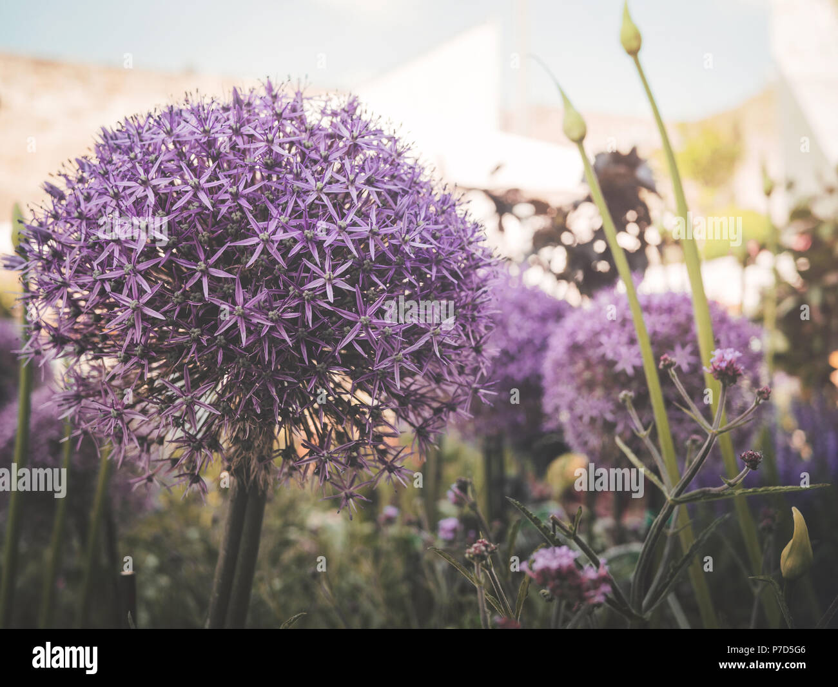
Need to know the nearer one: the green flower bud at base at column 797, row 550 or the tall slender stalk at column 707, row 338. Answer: the green flower bud at base
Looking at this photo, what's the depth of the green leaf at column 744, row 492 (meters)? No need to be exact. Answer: 0.27 meters
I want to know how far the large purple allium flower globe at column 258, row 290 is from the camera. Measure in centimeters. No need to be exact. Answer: 28 centimeters
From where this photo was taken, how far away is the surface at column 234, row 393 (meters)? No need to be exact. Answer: 0.28 meters
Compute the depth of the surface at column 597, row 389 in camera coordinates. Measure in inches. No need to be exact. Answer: 16 inches
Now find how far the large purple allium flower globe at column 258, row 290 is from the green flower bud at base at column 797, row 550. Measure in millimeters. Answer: 198 millimeters
